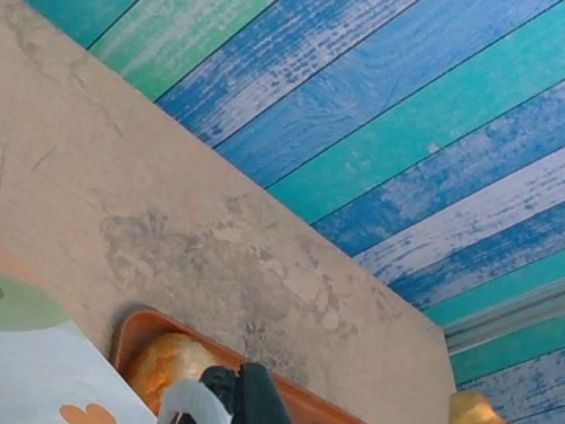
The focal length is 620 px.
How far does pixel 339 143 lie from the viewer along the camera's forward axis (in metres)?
0.739

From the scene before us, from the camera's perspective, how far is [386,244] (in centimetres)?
88.0

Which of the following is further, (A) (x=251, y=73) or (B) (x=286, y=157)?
(B) (x=286, y=157)

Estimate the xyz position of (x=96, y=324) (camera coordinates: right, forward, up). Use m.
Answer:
(-0.140, 0.454, -0.084)

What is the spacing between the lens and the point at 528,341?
3.202 ft

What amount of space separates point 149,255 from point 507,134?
1.490ft

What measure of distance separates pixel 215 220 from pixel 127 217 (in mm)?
128

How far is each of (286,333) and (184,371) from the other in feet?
0.763

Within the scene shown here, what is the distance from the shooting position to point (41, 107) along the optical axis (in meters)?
0.509

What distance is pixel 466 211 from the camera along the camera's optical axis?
2.752 ft

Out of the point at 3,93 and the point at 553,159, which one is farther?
the point at 553,159

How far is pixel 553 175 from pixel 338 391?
38.7 cm

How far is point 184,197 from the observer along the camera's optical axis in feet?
2.017

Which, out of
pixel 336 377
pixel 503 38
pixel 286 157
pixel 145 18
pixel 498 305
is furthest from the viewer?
pixel 498 305

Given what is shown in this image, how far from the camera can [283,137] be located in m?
0.727

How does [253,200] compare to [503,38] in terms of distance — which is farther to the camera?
[253,200]

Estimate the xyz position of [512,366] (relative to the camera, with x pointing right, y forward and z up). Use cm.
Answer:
(34.8, 97.1, -23.4)

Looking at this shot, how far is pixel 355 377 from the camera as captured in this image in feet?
2.368

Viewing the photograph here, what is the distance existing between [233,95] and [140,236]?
0.717 ft

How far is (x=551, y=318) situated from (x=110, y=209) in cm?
72.9

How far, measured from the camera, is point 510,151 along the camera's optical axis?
2.504ft

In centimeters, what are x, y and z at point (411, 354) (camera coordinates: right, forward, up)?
(17.7, 87.2, -19.5)

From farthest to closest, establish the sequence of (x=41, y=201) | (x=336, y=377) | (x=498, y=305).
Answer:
(x=498, y=305) → (x=336, y=377) → (x=41, y=201)
